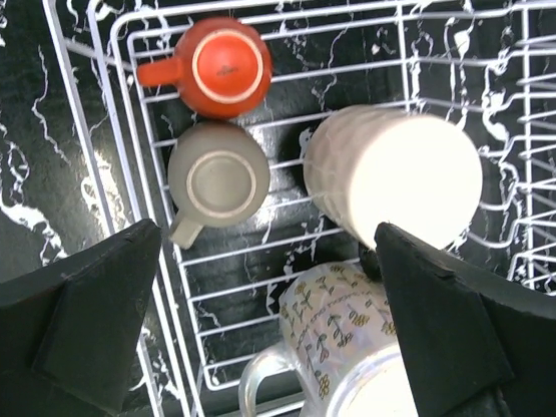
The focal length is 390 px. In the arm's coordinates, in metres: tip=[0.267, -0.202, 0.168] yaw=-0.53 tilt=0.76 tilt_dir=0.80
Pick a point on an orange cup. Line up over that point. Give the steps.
Orange cup: pixel (218, 66)
Going straight down, the gripper lands at: (240, 195)
Offset right in the picture ≈ -0.013 m
Offset up in the picture ≈ 0.071 m
Picture right, in the arm's axes = (cos(yaw), sin(yaw)) = (cos(-0.53), sin(-0.53)) = (0.863, -0.506)
Picture up, in the arm's axes = (-sin(yaw), cos(yaw)) = (0.506, 0.863)
Move = offset right × picture right + offset up × picture up = -0.013 × (0.863, -0.506) + 0.071 × (0.506, 0.863) = (0.025, 0.068) m
New position = tip + move = (0.267, -0.202) + (0.025, 0.068) = (0.292, -0.134) m
Distance to move = √(0.025² + 0.068²) = 0.072 m
Lined up before moving (within 0.02 m)? 0.072 ≥ 0.02, so no
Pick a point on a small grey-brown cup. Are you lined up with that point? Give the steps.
Small grey-brown cup: pixel (218, 166)
Going straight down, the gripper lands at: (240, 195)
Offset right in the picture ≈ -0.012 m
Offset up in the picture ≈ 0.017 m
Picture right, in the arm's axes = (cos(yaw), sin(yaw)) = (cos(-0.53), sin(-0.53)) = (0.863, -0.506)
Picture up, in the arm's axes = (-sin(yaw), cos(yaw)) = (0.506, 0.863)
Move = offset right × picture right + offset up × picture up = -0.012 × (0.863, -0.506) + 0.017 × (0.506, 0.863) = (-0.002, 0.021) m
New position = tip + move = (0.267, -0.202) + (-0.002, 0.021) = (0.265, -0.181) m
Distance to move = √((-0.002)² + 0.021²) = 0.021 m
Lined up (within 0.02 m)? 0.021 ≥ 0.02, so no
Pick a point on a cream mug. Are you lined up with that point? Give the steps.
Cream mug: pixel (379, 165)
Going straight down, the gripper lands at: (240, 195)
Offset right in the picture ≈ 0.068 m
Offset up in the picture ≈ 0.020 m
Picture right, in the arm's axes = (cos(yaw), sin(yaw)) = (cos(-0.53), sin(-0.53)) = (0.863, -0.506)
Picture up, in the arm's axes = (-sin(yaw), cos(yaw)) = (0.506, 0.863)
Move = offset right × picture right + offset up × picture up = 0.068 × (0.863, -0.506) + 0.020 × (0.506, 0.863) = (0.069, -0.017) m
New position = tip + move = (0.267, -0.202) + (0.069, -0.017) = (0.336, -0.219) m
Distance to move = √(0.069² + (-0.017)²) = 0.071 m
Lined up (within 0.02 m)? 0.071 ≥ 0.02, so no
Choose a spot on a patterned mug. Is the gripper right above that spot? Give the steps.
Patterned mug: pixel (339, 344)
Going straight down, the gripper lands at: (240, 195)
Offset right in the picture ≈ 0.050 m
Offset up in the picture ≈ -0.080 m
Picture right, in the arm's axes = (cos(yaw), sin(yaw)) = (cos(-0.53), sin(-0.53)) = (0.863, -0.506)
Picture up, in the arm's axes = (-sin(yaw), cos(yaw)) = (0.506, 0.863)
Move = offset right × picture right + offset up × picture up = 0.050 × (0.863, -0.506) + (-0.080) × (0.506, 0.863) = (0.003, -0.094) m
New position = tip + move = (0.267, -0.202) + (0.003, -0.094) = (0.270, -0.296) m
Distance to move = √(0.003² + (-0.094)²) = 0.094 m
Lined up (within 0.02 m)? 0.094 ≥ 0.02, so no
